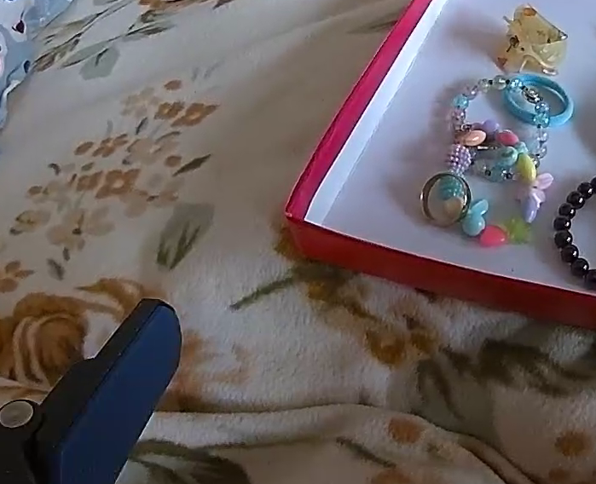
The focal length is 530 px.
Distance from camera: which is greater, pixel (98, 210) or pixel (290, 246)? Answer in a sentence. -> Pixel (98, 210) is more distant.
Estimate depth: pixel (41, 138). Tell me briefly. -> Depth: 40.0 cm.
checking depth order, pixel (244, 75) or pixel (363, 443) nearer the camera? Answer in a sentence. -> That would be pixel (363, 443).
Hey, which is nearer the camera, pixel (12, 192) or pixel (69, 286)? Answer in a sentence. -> Pretty sure it's pixel (69, 286).
